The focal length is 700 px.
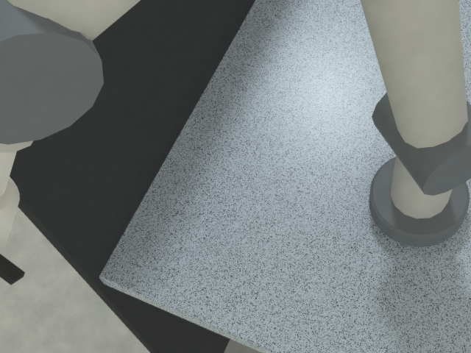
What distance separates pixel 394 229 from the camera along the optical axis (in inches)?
35.54

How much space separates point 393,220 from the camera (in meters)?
0.907

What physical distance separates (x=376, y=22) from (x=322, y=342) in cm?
46.7

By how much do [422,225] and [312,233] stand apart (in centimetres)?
14.6

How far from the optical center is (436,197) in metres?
0.852

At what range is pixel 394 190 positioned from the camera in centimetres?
89.7

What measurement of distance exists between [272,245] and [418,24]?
0.475 metres

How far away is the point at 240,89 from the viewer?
3.541 feet

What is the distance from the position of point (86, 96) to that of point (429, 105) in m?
0.338

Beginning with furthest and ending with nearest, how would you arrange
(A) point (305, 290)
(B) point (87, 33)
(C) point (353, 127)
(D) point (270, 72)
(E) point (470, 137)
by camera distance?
(D) point (270, 72)
(C) point (353, 127)
(A) point (305, 290)
(E) point (470, 137)
(B) point (87, 33)

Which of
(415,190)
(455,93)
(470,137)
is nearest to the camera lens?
(455,93)

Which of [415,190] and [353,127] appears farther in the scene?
[353,127]

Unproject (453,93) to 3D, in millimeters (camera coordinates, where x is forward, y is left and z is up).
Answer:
(648, -203, 78)

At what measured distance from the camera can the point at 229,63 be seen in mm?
1106

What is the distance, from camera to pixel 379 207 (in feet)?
3.013

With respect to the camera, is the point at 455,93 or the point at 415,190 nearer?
the point at 455,93

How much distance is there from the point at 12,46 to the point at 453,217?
65.7cm

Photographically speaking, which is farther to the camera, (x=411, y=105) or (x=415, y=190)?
(x=415, y=190)

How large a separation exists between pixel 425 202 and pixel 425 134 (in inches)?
6.92

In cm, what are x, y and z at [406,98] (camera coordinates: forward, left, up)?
(64.7, -15.9, 7.2)

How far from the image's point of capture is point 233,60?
1107 millimetres

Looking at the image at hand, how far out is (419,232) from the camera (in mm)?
895

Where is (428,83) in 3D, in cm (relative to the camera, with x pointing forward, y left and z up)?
(61.4, -17.0, 8.2)
